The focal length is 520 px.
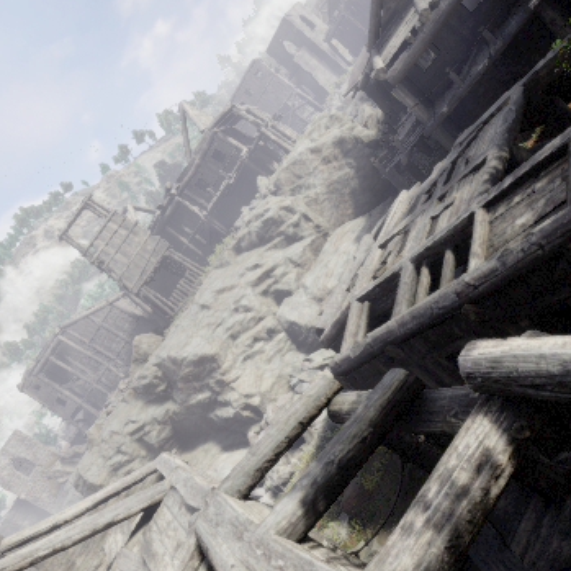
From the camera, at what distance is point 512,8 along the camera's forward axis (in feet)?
66.5

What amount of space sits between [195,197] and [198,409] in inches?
807

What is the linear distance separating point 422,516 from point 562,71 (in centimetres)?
1266

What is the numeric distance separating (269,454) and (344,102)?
164ft

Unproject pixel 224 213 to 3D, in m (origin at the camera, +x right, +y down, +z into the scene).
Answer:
(-4.60, -5.03, 40.37)

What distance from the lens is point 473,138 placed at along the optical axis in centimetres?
1446

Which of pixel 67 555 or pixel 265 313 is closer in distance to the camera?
pixel 67 555

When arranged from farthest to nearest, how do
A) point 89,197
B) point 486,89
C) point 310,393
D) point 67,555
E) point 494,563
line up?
point 89,197, point 486,89, point 67,555, point 310,393, point 494,563

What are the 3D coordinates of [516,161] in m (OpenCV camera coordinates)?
(4.95, -2.56, 12.06)

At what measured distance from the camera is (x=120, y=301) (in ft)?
171

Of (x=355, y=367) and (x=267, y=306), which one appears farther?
(x=267, y=306)

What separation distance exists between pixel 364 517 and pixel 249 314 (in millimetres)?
12923

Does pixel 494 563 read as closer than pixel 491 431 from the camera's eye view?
No

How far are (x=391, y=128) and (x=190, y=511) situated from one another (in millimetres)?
22596

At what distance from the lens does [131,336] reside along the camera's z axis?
50987 millimetres

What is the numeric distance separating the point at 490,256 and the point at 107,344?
46.8 metres

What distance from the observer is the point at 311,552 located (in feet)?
15.5

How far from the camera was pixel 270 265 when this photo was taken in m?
26.0

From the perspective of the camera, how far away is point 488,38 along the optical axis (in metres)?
19.5

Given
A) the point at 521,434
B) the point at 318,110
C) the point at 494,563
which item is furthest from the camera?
the point at 318,110

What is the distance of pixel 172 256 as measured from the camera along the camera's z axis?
32883 millimetres

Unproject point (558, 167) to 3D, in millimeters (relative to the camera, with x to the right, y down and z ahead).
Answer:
(4523, -1865, 9279)

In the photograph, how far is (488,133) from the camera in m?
13.8
